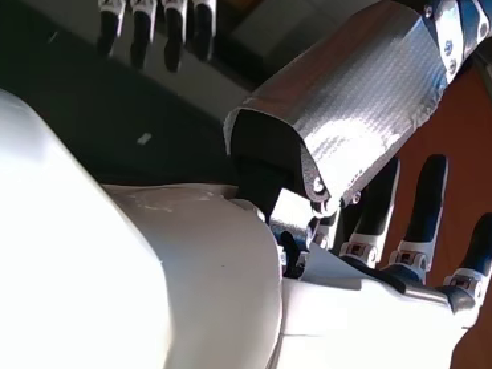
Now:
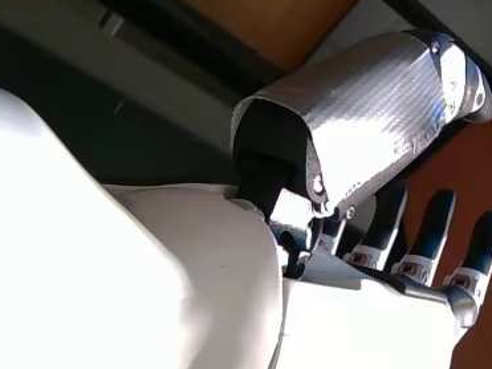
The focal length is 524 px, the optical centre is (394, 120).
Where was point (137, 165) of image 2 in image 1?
[75, 99]
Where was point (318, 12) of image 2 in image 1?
out of view
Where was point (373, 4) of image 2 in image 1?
out of view
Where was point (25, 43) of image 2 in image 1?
out of view
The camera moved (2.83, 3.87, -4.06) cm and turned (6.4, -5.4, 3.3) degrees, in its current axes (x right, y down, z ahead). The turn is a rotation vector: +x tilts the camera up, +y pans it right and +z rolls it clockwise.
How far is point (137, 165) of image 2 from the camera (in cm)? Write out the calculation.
Match in image 1: (75, 99)
Lens distortion: small
Corrected for the turn = (75, 99) rotated by (-6.4, 5.4, -3.3) degrees = (139, 173)
Shift in y = 173 − 165 = 8 px, too small to triangulate
Depth by eye ≈ 270.0 cm
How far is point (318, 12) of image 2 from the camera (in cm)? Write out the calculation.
Match in image 1: out of view, so can't triangulate
Depth by eye ≈ 275.6 cm
